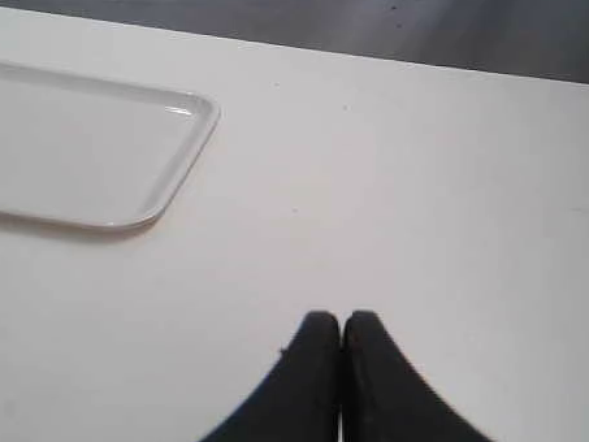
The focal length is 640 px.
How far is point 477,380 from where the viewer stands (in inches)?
14.25

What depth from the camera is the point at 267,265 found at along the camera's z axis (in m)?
0.424

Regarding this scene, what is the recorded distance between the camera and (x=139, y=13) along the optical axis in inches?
52.71

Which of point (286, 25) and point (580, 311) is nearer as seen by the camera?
point (580, 311)

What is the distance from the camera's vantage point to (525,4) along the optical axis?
4.176 feet

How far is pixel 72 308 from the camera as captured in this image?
379 millimetres

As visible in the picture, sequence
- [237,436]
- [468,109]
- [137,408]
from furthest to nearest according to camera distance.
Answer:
[468,109], [137,408], [237,436]

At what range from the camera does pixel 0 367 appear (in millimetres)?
342

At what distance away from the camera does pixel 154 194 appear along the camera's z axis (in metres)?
0.475

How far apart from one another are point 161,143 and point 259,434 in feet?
1.569

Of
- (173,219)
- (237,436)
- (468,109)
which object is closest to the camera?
(237,436)

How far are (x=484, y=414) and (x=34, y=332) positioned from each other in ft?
0.817

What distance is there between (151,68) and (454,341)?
423mm

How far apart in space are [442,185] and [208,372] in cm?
26.9

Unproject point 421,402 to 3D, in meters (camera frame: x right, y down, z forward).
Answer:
(0.017, 0.024, 0.083)

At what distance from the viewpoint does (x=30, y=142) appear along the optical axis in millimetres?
516

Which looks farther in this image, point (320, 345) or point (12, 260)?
point (12, 260)

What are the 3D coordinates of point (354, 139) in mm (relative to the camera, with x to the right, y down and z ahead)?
(54, -73, 575)

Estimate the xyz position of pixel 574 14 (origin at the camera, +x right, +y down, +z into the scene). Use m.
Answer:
(0.572, -0.422, 1.288)

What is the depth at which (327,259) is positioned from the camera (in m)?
0.436

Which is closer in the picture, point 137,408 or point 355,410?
point 355,410

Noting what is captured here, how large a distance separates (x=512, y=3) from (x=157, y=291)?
3.700 ft

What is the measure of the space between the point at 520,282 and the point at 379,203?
123 millimetres
